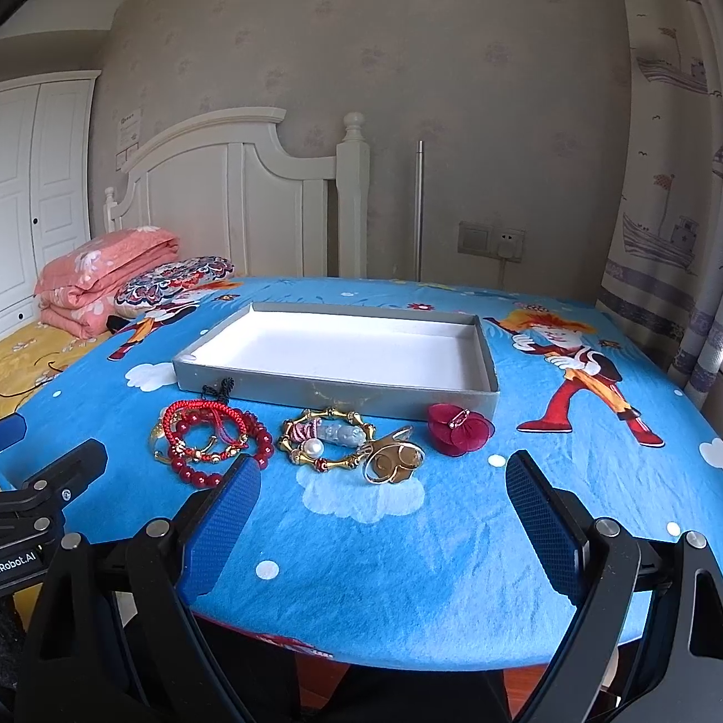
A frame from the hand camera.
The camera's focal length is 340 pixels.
[request] If this photo were flipped top-to-bottom, would the red flower clip be to the left or right of the pearl?
[reply] Right
[request] Pushing the pearl over toward the red flower clip: left or right, camera view?
[reply] Right
